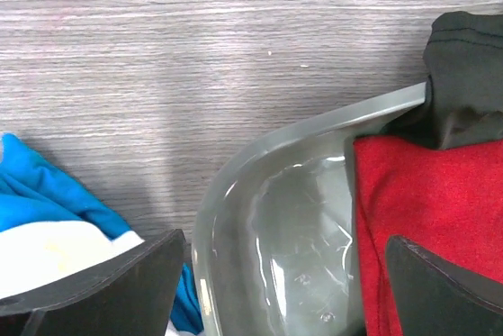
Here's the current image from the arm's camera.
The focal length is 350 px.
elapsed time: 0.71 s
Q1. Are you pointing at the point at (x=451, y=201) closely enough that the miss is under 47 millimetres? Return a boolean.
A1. False

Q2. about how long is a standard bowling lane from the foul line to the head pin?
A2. it's 60 feet, or roughly 18 metres.

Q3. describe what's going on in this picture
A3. a grey plastic bin sits on a wood-grain surface, with red and black fabric draped over its right side. some blue and white fabric lies to the left of the bin. two dark gripper fingers poke in from the lower left and lower right.

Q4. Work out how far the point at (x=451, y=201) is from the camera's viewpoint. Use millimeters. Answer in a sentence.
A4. The distance from the camera to the point at (x=451, y=201) comes out to 205 millimetres.

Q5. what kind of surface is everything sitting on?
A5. it's a greyish surface with a wood grain look.

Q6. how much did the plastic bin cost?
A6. can't tell from the photo

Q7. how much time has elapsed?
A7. 0.71 s

